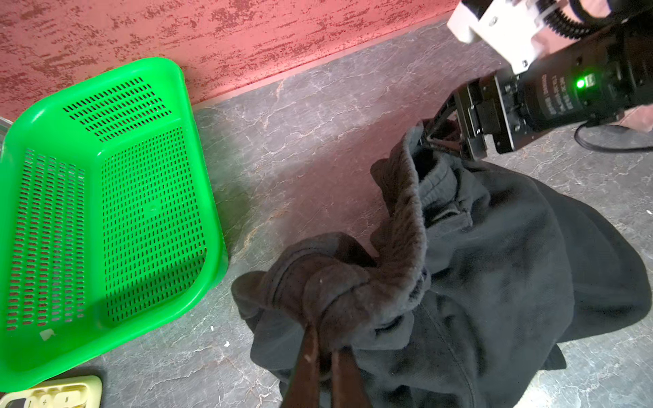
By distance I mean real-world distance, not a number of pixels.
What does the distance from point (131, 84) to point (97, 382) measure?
399 millimetres

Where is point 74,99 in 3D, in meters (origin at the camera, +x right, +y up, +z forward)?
(-0.388, 0.150, 0.355)

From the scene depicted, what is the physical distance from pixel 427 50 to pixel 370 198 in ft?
1.013

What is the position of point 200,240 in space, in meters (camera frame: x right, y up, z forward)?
(-0.187, -0.053, 0.348)

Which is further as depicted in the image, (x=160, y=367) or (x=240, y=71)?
(x=240, y=71)

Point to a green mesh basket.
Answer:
(208,197)

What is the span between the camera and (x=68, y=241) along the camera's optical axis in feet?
1.111

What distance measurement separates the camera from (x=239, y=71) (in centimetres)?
45.0

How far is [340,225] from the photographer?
0.340 meters

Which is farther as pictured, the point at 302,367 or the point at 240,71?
the point at 240,71

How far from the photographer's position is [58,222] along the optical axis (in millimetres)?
339

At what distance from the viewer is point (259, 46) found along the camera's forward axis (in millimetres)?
423

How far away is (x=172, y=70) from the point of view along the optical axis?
0.352 metres

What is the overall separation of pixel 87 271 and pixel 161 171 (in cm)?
17.1

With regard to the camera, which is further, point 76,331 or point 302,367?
point 76,331

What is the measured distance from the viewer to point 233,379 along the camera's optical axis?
0.286 m

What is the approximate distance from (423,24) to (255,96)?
0.363m

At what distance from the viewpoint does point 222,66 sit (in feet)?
1.418

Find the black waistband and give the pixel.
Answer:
(353, 282)
